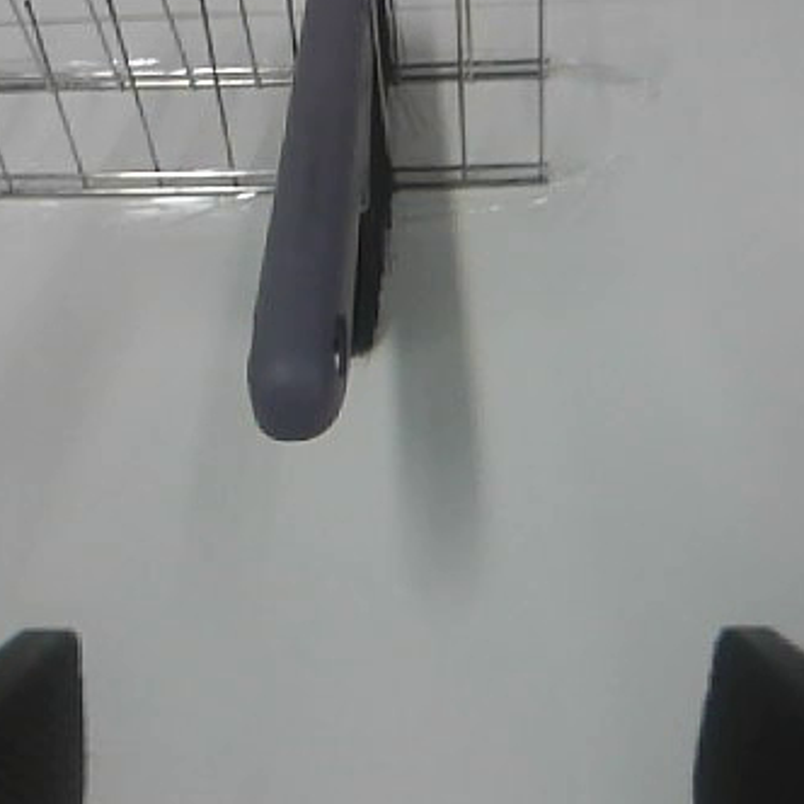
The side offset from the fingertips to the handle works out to 2.2cm left.
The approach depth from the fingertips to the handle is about 21.7cm.
